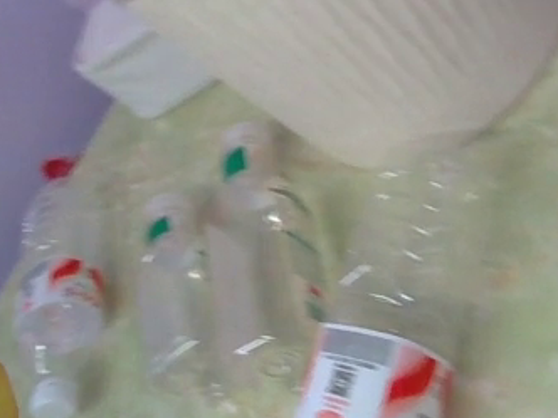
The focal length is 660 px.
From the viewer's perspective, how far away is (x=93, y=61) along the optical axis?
62.5 centimetres

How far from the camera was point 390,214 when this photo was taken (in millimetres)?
375

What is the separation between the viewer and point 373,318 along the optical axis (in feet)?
1.030

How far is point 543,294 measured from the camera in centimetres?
32.6

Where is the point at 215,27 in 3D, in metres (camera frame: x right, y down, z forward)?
(-0.031, -0.089, 0.317)

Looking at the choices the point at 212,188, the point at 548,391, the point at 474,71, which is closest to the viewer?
the point at 548,391

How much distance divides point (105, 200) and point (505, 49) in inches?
17.40

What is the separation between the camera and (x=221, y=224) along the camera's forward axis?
467 mm

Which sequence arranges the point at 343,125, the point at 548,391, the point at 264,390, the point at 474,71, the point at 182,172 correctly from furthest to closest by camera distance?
the point at 182,172, the point at 264,390, the point at 343,125, the point at 474,71, the point at 548,391

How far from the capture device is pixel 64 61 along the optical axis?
0.802 m

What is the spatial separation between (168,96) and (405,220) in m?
0.357

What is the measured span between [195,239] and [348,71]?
0.183 meters

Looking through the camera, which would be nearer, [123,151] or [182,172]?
[182,172]

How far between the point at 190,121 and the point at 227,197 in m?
0.192

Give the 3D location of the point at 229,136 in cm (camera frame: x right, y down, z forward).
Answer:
(-3.7, -5.5, 49.2)

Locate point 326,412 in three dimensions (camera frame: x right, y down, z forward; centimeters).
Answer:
(2.2, 9.0, 30.4)

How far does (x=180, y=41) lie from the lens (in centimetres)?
34.2

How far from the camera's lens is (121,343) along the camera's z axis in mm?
538

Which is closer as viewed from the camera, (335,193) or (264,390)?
(264,390)

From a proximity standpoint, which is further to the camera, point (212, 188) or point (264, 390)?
point (212, 188)

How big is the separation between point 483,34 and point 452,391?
189mm

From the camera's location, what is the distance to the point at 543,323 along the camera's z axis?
0.320 meters

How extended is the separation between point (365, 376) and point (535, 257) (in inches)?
4.45
